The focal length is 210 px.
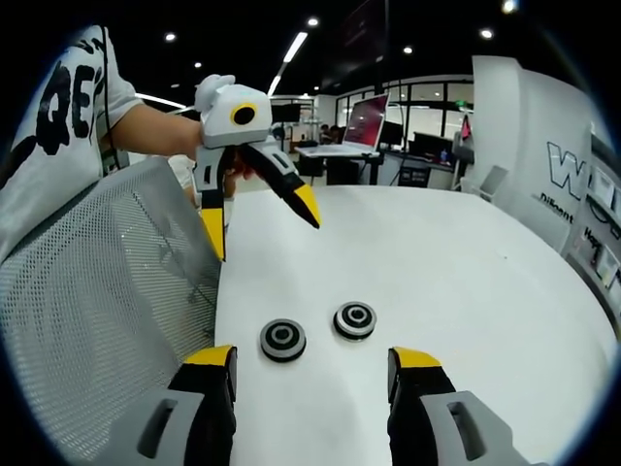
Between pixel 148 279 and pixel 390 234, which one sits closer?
pixel 148 279

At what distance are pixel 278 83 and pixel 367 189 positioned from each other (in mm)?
4972

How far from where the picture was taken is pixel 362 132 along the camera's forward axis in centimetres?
70.6

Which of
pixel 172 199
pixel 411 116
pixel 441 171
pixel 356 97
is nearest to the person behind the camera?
pixel 172 199

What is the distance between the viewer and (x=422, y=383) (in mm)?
63

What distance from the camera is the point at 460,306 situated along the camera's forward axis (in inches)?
8.77

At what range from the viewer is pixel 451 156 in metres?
1.903

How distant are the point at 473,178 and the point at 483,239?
6.867ft

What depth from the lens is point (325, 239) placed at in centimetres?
35.7

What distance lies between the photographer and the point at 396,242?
0.361m

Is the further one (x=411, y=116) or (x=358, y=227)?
(x=411, y=116)

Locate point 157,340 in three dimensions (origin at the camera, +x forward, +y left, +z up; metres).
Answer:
(0.161, 0.169, -0.101)

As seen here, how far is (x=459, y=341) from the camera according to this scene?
6.99 inches

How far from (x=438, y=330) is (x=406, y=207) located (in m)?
0.416

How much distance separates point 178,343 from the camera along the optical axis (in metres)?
0.186

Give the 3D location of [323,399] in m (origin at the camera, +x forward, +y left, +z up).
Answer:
(0.138, -0.010, -0.127)

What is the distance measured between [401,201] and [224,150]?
52.8 cm

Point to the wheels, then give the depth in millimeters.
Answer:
(282, 340), 167 millimeters
